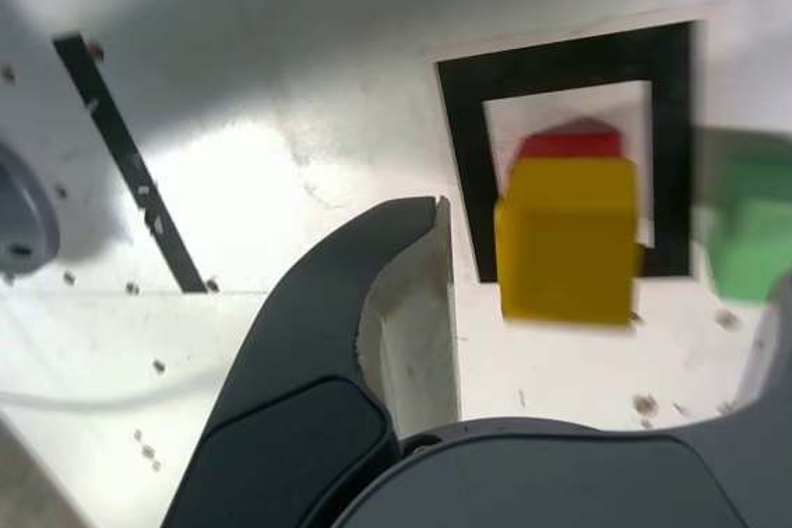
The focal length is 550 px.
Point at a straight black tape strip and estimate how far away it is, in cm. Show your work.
Position in the image: (130, 164)
Endpoints: (65, 36), (196, 292)
Size in pixels = sqrt((196 - 65)^2 + (292 - 36)^2) = 288 px
Actual size ≈ 14.8 cm
Distance = focal length * actual size / size in pixels = 550 * 14.8 / 288 = 28.3 cm
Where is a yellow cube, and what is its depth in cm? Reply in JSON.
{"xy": [570, 239], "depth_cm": 16.2}
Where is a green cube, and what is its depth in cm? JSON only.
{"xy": [768, 210], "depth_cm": 17.5}
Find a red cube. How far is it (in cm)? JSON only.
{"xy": [570, 143], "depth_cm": 21.3}
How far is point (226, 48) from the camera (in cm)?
24.0
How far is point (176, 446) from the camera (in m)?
0.429
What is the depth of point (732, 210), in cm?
18.9
